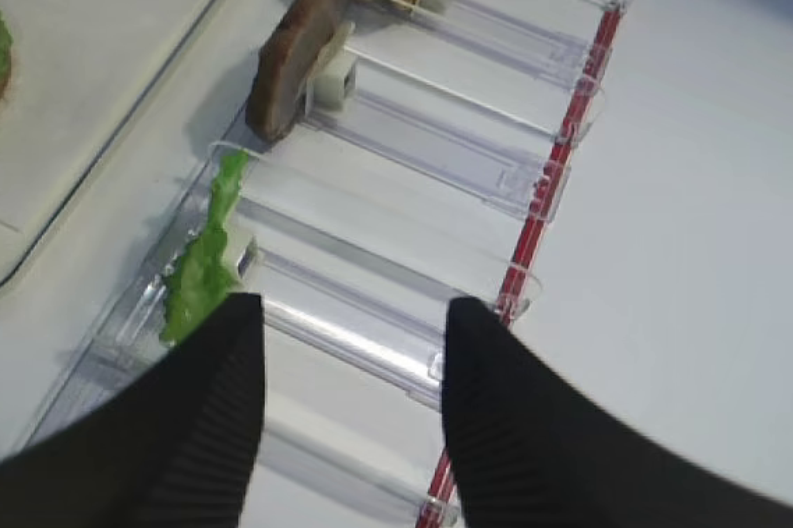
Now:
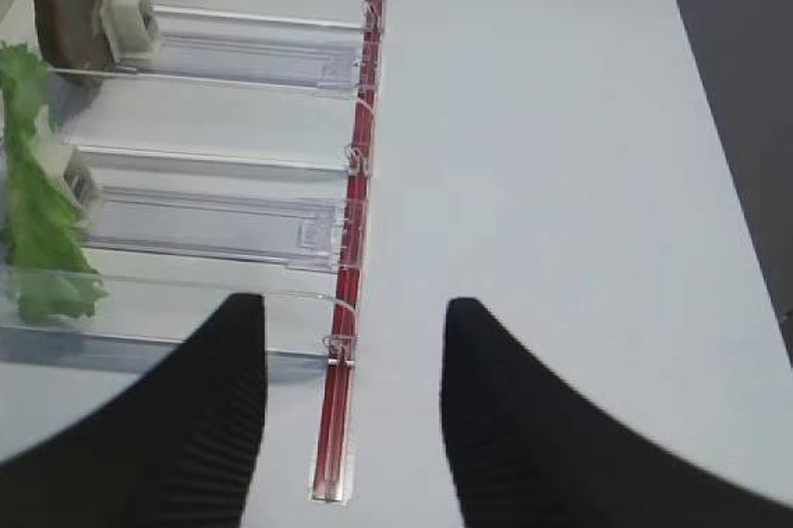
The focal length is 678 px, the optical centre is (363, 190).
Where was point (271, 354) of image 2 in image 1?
[369, 484]
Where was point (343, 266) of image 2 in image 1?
hidden
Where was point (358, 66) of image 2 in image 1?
[536, 187]
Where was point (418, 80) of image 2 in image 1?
[593, 219]
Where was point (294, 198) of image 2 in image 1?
[433, 320]
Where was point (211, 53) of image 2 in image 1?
[396, 123]
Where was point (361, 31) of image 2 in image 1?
[552, 139]
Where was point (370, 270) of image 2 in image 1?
hidden
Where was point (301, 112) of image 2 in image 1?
[466, 221]
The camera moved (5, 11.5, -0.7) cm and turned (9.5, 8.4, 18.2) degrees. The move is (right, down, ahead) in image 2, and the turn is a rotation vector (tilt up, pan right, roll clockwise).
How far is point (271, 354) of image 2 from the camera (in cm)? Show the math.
In image 1: (369, 484)
Lens distortion: small
Corrected for the turn = (369, 484) rotated by (-9.5, -8.4, -18.2) degrees = (386, 625)
Shift in y = 625 - 354 = 271 px
Pixels from centre = 625 - 190 = 435 px
Depth = (focal length * move down - pixels from centre * move ahead) / shift = (678 * 11.5 - 435 * (-0.7)) / 271 = (7797 - (-304.5)) / 271 = 8101.5 / 271 = 29.9 cm
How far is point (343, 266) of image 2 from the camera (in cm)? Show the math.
In image 1: hidden, so can't triangulate
Depth ≈ 32.7 cm
